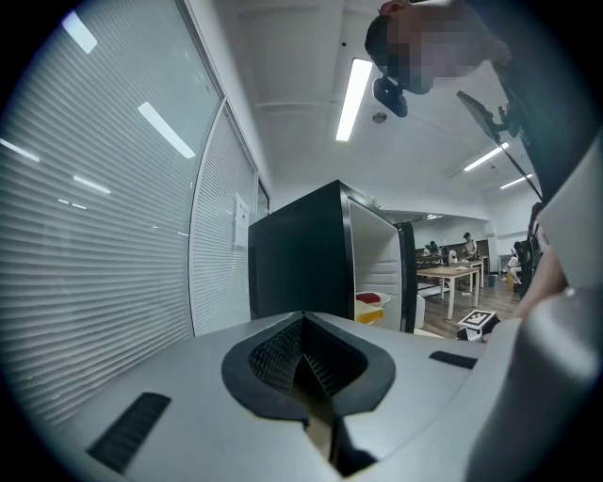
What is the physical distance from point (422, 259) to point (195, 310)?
466.8 cm

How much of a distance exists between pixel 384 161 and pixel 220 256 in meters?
3.917

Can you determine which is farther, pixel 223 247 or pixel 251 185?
pixel 251 185

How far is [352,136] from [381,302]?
125.07 inches

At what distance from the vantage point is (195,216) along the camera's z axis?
0.678m

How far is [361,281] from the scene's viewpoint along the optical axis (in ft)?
1.795

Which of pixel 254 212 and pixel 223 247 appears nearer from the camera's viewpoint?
pixel 223 247

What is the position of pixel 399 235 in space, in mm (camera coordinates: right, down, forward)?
(363, -28, 462)

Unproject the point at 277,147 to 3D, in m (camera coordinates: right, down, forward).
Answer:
(-0.493, -2.037, 2.661)

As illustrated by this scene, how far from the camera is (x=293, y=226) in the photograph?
0.268 metres

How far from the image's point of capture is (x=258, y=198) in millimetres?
2185

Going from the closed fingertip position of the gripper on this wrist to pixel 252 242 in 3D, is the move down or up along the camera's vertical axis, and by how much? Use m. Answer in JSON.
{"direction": "up", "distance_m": 0.056}

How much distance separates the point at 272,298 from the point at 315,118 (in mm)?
2912

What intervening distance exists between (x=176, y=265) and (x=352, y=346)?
76.7cm

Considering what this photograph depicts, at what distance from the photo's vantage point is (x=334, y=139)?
250.4 centimetres

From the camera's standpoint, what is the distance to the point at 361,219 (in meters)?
0.299

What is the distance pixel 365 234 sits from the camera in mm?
466

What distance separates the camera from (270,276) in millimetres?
320

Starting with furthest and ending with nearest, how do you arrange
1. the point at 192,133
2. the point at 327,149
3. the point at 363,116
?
the point at 327,149 > the point at 363,116 > the point at 192,133

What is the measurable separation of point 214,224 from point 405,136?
3.758 m

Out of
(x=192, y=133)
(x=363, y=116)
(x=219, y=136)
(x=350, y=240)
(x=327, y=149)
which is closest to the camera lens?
(x=350, y=240)

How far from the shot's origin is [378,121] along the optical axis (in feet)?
4.738

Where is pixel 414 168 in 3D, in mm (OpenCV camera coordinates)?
(3082, -2061, 3015)

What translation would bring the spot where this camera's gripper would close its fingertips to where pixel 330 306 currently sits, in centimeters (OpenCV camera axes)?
(3.5, 3.8, 8.5)

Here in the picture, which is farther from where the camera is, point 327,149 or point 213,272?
point 327,149

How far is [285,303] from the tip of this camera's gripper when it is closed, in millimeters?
179

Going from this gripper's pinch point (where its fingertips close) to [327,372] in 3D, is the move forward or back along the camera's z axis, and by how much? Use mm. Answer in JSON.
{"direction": "back", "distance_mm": 37}
